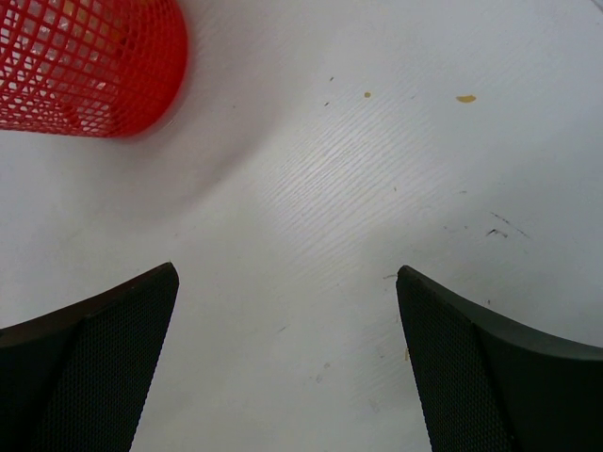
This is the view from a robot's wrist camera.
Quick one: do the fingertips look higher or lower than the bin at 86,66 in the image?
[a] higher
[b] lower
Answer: b
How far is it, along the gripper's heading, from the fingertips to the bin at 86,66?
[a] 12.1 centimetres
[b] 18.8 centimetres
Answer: b
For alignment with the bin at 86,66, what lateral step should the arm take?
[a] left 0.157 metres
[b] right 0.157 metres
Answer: a
